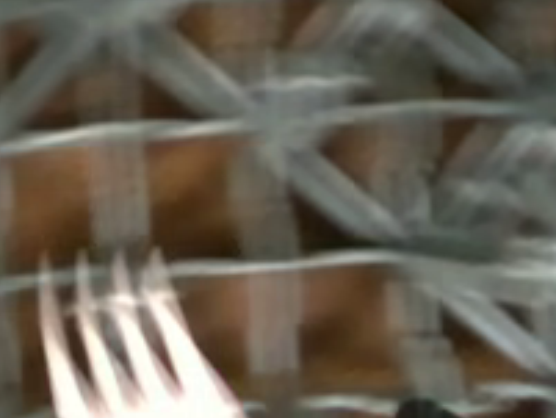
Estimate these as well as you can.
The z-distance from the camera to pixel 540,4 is 27.2 centimetres.
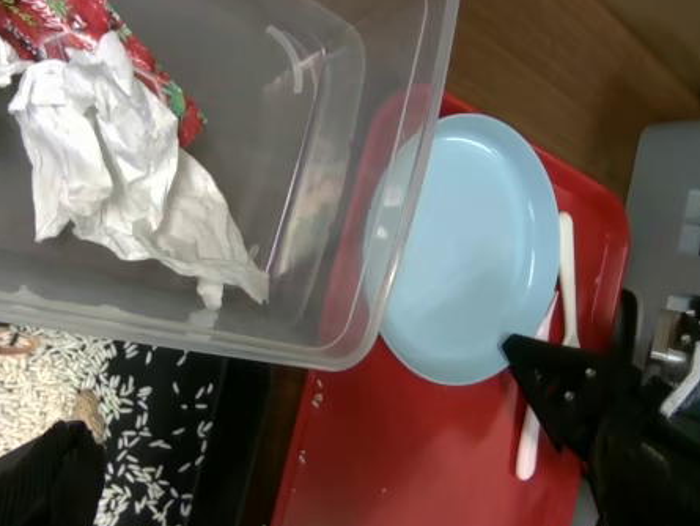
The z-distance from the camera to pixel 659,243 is 44.8 centimetres.
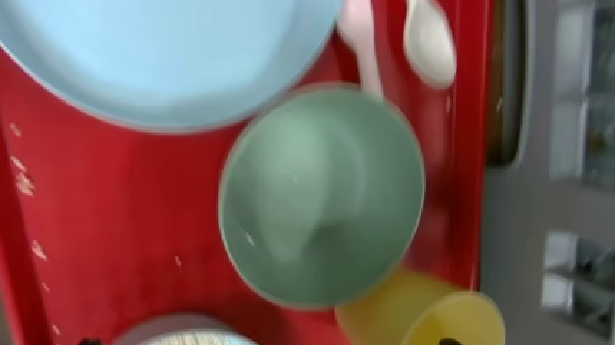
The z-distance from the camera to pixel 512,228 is 34.4 centimetres.
